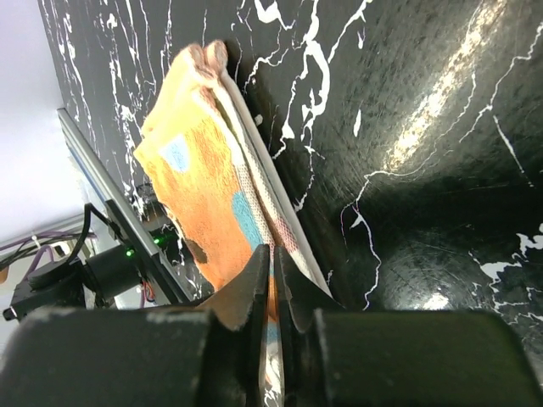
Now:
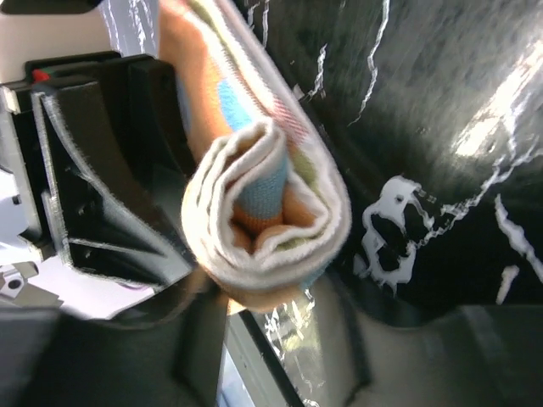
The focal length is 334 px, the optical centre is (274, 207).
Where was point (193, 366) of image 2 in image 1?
on the gripper
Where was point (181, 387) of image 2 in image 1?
on the gripper
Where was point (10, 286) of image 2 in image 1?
out of view
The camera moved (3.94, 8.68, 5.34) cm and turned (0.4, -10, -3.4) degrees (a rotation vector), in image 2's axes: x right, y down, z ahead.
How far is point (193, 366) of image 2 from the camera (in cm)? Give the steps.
Match in image 1: it moves with the camera, so can't triangulate
Depth by eye ≈ 7.1 cm
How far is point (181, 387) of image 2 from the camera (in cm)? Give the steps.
Match in image 1: it moves with the camera, so can't triangulate
Depth by eye ≈ 6.5 cm
